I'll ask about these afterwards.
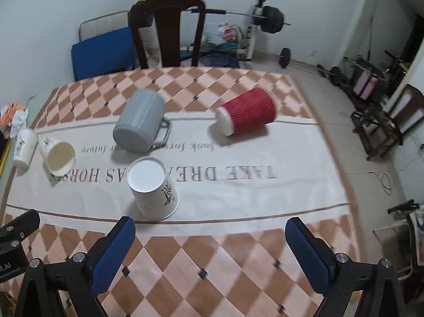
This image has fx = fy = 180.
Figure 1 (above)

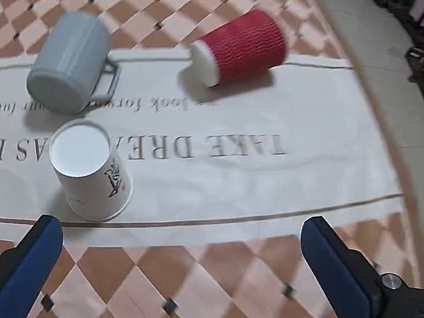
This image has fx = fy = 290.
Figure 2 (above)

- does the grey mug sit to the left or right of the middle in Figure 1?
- left
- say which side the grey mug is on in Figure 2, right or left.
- left
